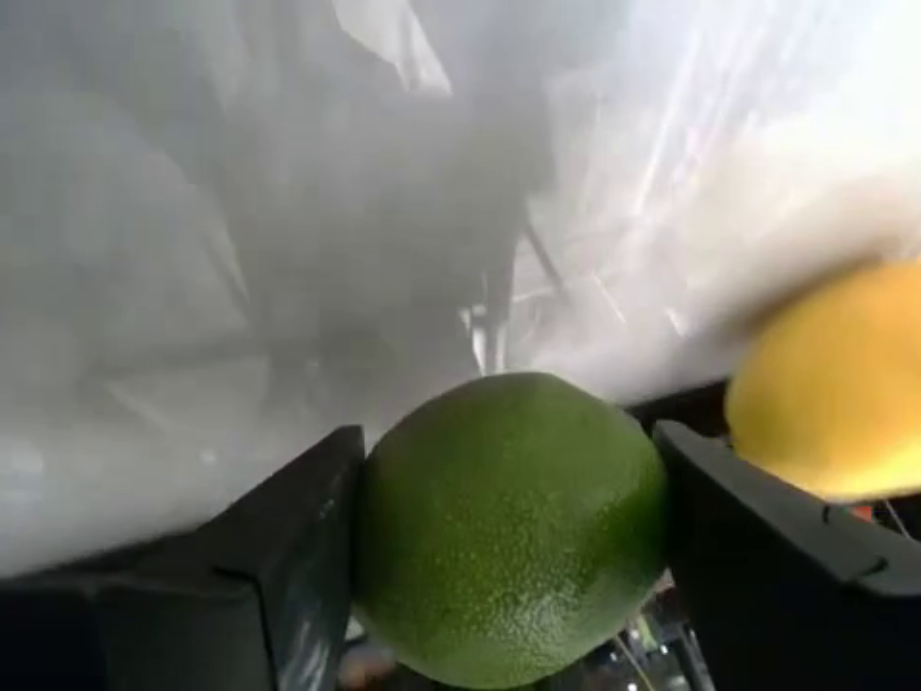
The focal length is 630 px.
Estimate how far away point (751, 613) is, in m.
0.076
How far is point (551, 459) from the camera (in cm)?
8.6
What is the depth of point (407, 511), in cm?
8.6
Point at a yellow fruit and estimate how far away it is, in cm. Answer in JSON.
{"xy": [895, 381], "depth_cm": 14.0}
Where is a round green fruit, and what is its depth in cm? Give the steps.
Location: (511, 507)
Endpoints: (357, 525), (662, 536)
Size in pixels = √((662 − 357)² + (536 − 525)²) = 305 px
Real size ≈ 4.4 cm
Distance = focal length × real size / size in pixels = 630 × 4.4 / 305 = 9.1 cm
